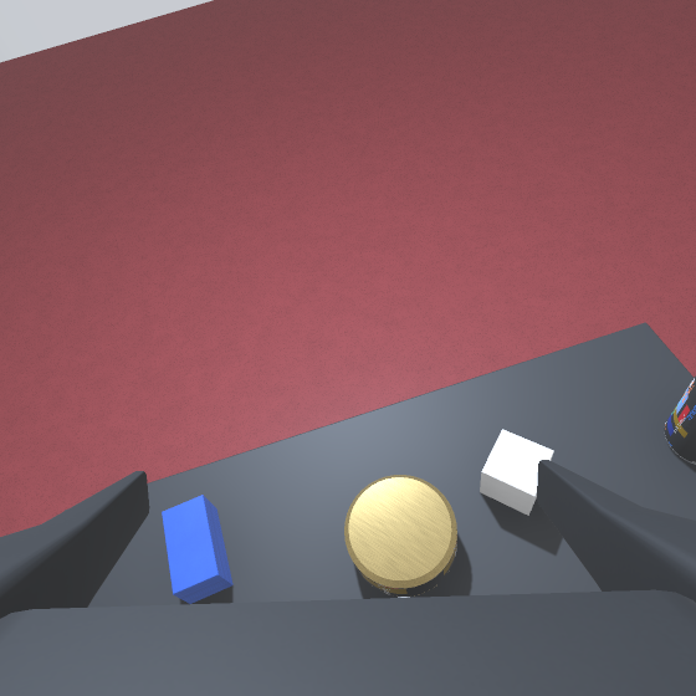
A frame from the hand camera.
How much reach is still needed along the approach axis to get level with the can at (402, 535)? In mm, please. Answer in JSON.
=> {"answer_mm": 224}
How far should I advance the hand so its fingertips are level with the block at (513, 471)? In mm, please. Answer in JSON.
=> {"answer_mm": 239}
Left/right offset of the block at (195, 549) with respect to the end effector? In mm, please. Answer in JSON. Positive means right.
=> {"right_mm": -113}
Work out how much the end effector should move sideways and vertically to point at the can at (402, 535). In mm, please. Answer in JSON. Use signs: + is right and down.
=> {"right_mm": 45, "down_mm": 143}
